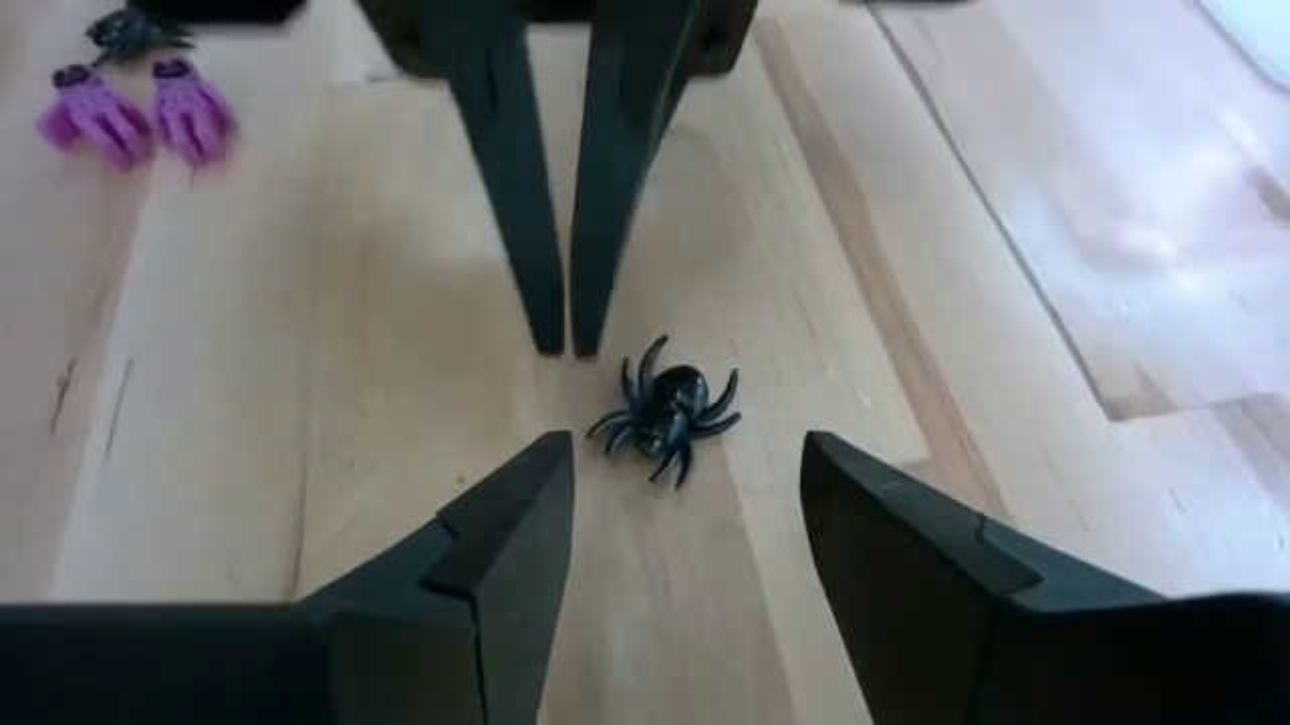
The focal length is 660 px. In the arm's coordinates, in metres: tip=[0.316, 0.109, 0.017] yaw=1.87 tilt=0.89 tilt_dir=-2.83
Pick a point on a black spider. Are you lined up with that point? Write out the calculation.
Black spider: pixel (670, 415)
Going straight down, the gripper lands at: (692, 520)
Offset right in the image ≈ -0.004 m
Offset up in the image ≈ 0.021 m
Image right, in the arm's axes = (cos(yaw), sin(yaw)) = (cos(1.87), sin(1.87)) = (-0.295, 0.956)
Image up, in the arm's axes = (-sin(yaw), cos(yaw)) = (-0.956, -0.295)
Move = offset right * image right + offset up * image up = -0.004 * (-0.295, 0.956) + 0.021 * (-0.956, -0.295) = (-0.019, -0.010) m
New position = tip + move = (0.316, 0.109) + (-0.019, -0.010) = (0.297, 0.099) m
Length of the move = sqrt((-0.019)^2 + (-0.010)^2) = 0.021 m
Lined up (within 0.02 m)? 0.021 >= 0.02, so no
